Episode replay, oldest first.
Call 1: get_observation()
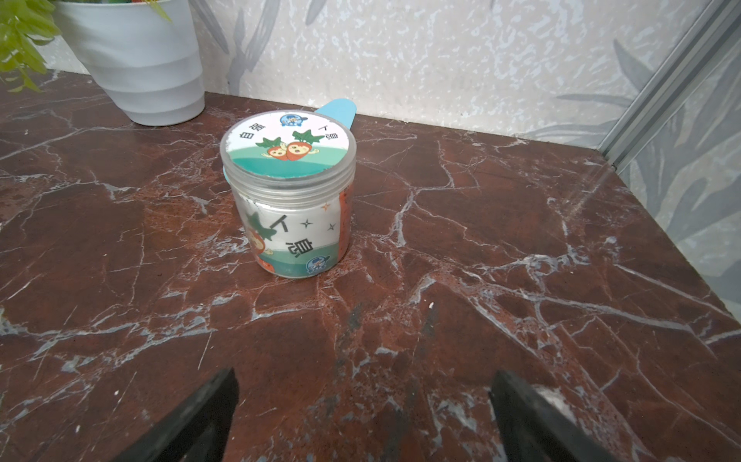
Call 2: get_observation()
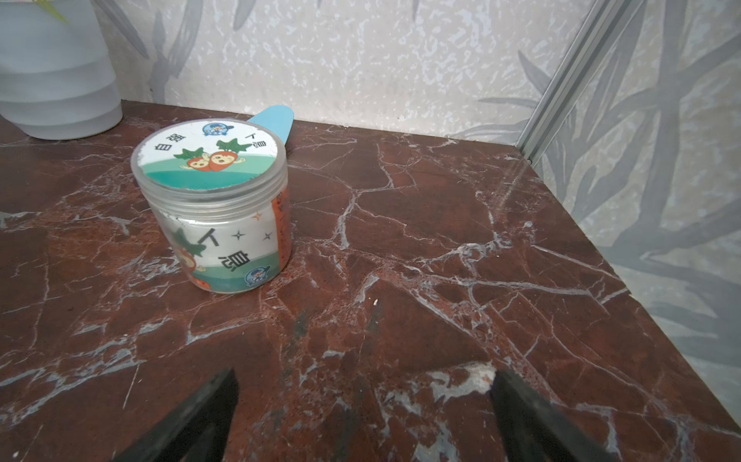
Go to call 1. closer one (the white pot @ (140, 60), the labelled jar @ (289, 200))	the labelled jar
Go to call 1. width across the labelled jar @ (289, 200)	71 mm
